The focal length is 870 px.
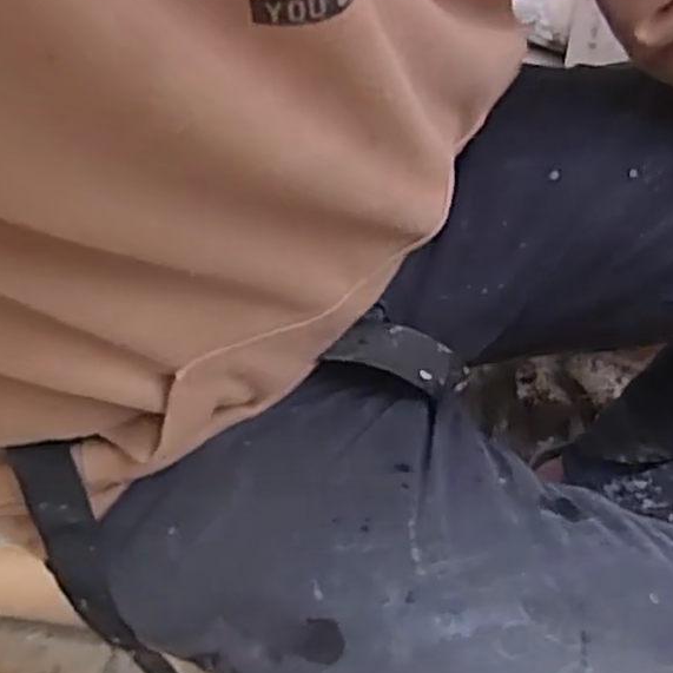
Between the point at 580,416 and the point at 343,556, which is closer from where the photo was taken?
the point at 343,556

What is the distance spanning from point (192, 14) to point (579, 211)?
0.955ft

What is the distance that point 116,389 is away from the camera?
1.148 feet

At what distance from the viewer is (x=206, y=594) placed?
0.379m

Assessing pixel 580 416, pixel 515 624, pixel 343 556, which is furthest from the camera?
pixel 580 416

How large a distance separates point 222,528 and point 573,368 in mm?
554

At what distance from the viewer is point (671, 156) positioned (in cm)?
43.0

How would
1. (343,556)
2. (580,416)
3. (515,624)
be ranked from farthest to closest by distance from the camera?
(580,416) → (343,556) → (515,624)

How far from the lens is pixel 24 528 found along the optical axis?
467 mm

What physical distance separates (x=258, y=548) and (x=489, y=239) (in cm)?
20.1

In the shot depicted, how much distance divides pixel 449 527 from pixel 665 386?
30.1cm

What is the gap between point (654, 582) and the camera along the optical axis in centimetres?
29.9

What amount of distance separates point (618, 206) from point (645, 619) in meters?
0.233

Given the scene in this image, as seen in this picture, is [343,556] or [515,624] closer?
[515,624]

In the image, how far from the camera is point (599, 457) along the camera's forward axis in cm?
67.9

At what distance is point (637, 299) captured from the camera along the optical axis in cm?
45.4

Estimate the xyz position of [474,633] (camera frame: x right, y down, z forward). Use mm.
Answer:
(50, 107, 305)

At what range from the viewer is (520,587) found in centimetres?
30.9

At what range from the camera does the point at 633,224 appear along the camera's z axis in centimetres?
44.3

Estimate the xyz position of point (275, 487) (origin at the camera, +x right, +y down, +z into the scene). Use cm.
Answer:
(-2.3, 6.5, 38.2)

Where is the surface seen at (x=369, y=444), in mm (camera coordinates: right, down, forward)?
(17, 49, 392)

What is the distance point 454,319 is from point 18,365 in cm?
21.7
